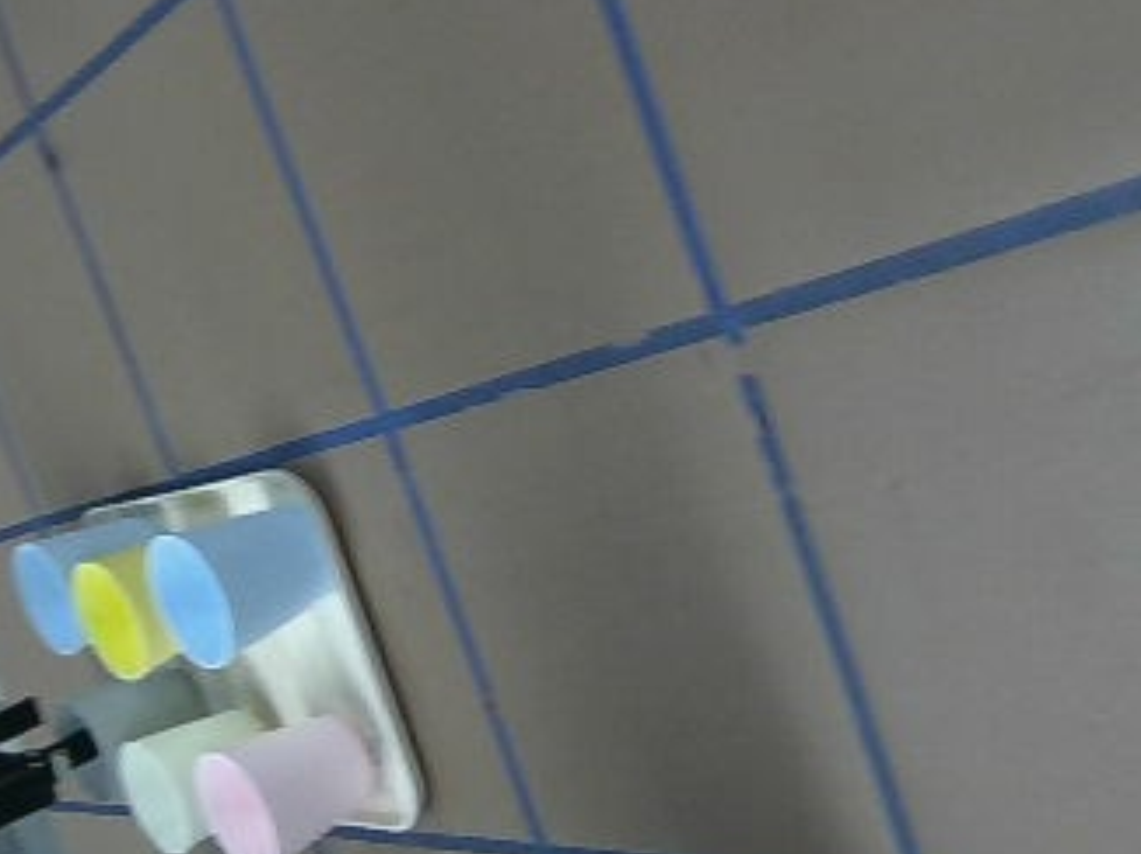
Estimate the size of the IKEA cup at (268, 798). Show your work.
Actual size ≈ 10.2 cm
Edge pixels: (210, 828), (366, 750)
Size in pixels = √((366 − 210)² + (828 − 750)²) = 174 px
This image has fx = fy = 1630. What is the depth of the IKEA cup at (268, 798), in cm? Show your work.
Distance from the camera = focal length × actual size ÷ size in pixels = 1630 × 10.2 ÷ 174 = 95.6 cm
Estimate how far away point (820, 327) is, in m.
0.587
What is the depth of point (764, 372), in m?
0.615
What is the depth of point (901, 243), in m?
0.549
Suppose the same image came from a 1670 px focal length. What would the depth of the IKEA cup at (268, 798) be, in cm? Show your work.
Distance from the camera = focal length × actual size ÷ size in pixels = 1670 × 10.2 ÷ 174 = 97.9 cm
